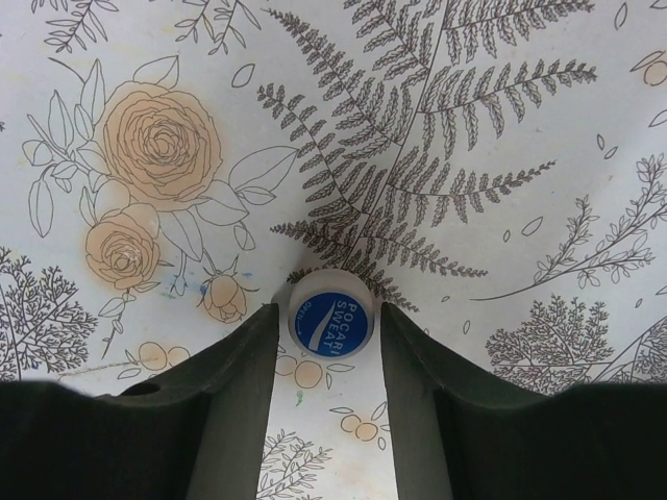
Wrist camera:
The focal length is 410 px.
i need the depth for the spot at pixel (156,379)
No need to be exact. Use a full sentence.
The distance from the camera to the spot at pixel (156,379) is 8 centimetres.
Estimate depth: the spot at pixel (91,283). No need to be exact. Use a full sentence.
The spot at pixel (91,283) lies at roughly 15 centimetres from the camera.
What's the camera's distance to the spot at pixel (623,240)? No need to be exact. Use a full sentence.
The camera's distance to the spot at pixel (623,240) comes out to 14 centimetres.
